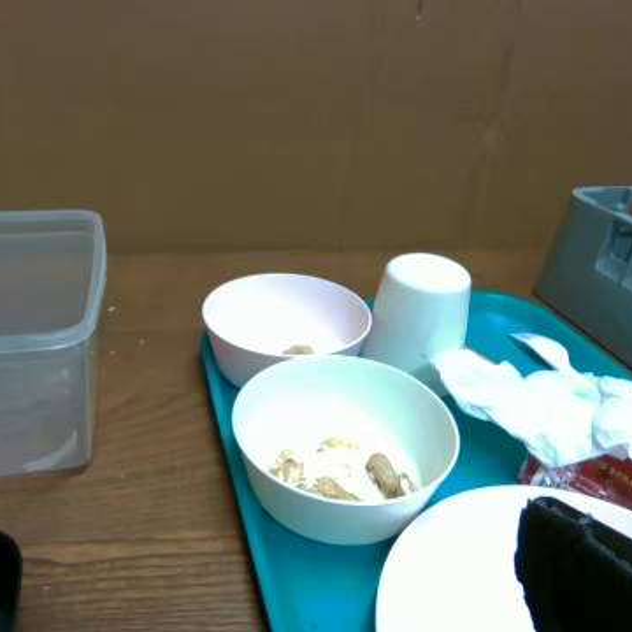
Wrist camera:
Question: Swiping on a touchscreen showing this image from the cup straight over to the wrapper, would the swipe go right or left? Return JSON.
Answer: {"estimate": "right"}

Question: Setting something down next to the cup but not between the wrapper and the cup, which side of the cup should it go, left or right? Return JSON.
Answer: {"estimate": "left"}

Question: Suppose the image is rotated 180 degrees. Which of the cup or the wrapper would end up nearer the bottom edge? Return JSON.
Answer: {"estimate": "the cup"}

